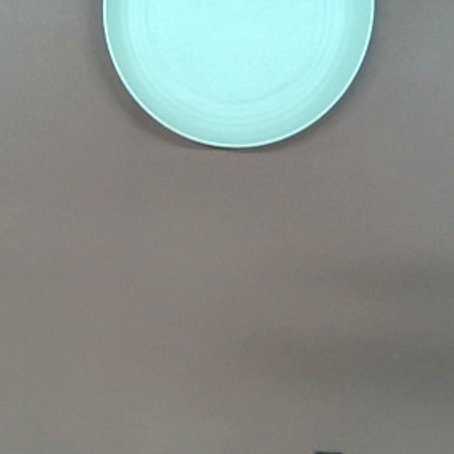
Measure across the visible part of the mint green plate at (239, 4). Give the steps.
Real span: about 22.8 cm
Edges: (103, 6), (374, 6)
Span in pixels = 374 - 103 = 271 px
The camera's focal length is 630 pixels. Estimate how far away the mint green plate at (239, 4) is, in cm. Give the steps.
Distance = focal length * real span / span in pixels = 630 * 22.8 / 271 = 53.0 cm
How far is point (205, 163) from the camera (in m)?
0.567
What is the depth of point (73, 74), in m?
0.554
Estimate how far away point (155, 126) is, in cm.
56.1
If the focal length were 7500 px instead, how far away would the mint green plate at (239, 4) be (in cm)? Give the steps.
Distance = focal length * real span / span in pixels = 7500 * 22.8 / 271 = 631.0 cm
